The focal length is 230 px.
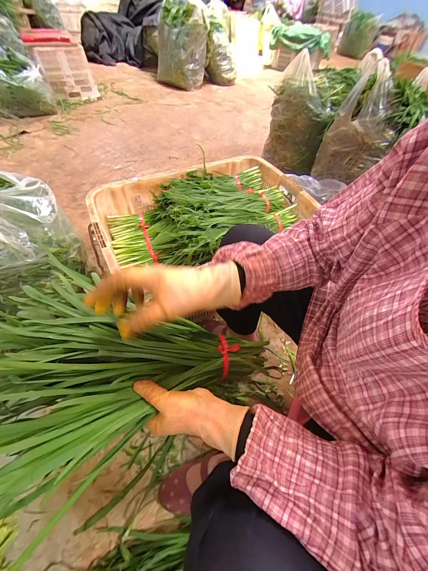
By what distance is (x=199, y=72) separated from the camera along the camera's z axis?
2212 millimetres

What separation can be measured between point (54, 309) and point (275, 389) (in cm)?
66.3

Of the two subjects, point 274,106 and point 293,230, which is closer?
point 293,230

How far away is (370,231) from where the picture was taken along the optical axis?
25.0 cm

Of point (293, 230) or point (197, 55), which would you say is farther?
point (197, 55)

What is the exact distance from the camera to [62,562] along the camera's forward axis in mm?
516

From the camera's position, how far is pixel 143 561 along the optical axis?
0.49 metres

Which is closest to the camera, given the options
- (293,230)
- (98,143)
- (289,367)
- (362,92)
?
(293,230)

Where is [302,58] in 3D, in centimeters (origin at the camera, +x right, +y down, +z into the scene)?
(38.0, -97.8, 100.6)

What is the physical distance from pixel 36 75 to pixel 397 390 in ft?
8.62

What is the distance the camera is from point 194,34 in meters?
2.03

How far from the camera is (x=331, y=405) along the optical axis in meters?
0.32

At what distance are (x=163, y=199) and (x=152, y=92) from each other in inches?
83.69

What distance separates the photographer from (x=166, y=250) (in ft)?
2.43

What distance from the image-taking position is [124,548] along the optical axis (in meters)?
0.53

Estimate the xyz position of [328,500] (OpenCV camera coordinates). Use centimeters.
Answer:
(11.8, 22.0, 23.9)

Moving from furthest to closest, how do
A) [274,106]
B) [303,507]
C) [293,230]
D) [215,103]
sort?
[215,103] > [274,106] > [293,230] > [303,507]

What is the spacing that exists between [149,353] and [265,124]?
2.16m

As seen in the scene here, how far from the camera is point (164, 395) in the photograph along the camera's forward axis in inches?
12.69

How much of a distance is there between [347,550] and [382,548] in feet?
0.10

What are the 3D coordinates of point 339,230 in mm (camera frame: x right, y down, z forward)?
(168, -73, 313)

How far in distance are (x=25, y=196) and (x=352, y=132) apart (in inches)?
44.74

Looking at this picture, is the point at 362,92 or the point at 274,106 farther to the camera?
the point at 274,106
